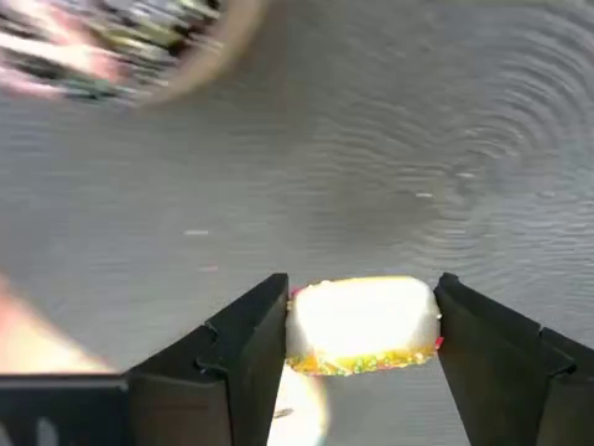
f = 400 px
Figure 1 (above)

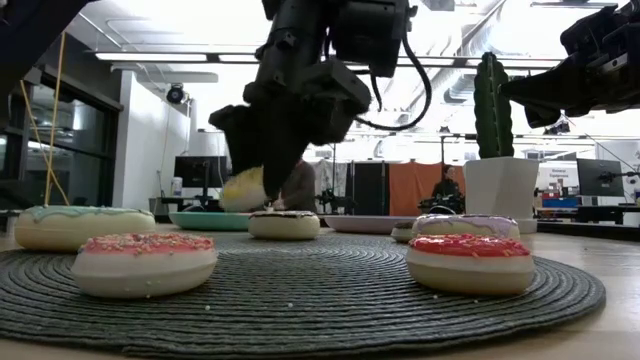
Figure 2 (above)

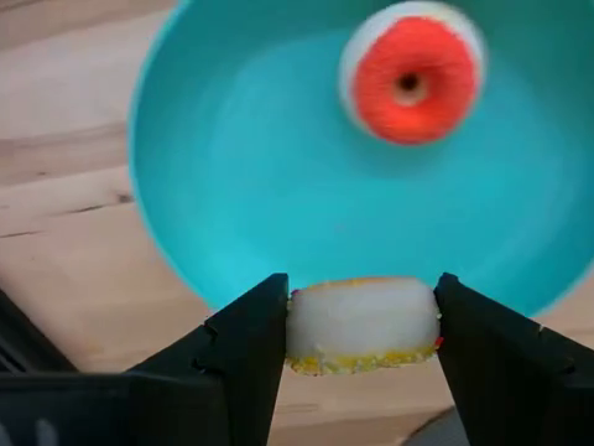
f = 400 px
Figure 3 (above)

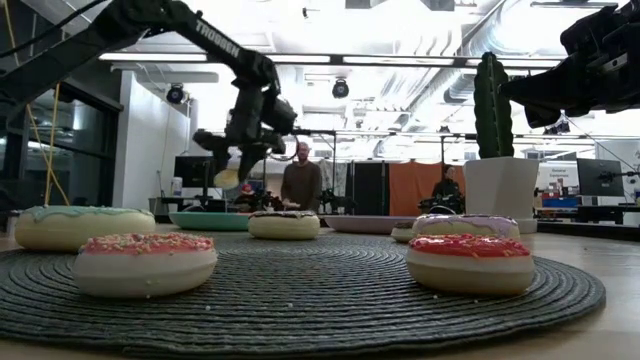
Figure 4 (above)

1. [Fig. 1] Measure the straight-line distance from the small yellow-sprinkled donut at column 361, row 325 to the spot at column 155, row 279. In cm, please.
Looks like 10.7 cm.
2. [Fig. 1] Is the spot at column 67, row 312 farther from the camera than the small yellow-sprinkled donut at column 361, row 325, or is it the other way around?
I'd go with the spot at column 67, row 312.
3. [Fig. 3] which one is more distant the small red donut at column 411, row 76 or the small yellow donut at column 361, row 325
The more distant is the small red donut.
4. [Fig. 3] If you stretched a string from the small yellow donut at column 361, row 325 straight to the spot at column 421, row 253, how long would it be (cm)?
Looks like 11.5 cm.
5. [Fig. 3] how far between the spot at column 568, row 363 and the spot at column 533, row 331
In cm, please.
Looks like 1.2 cm.
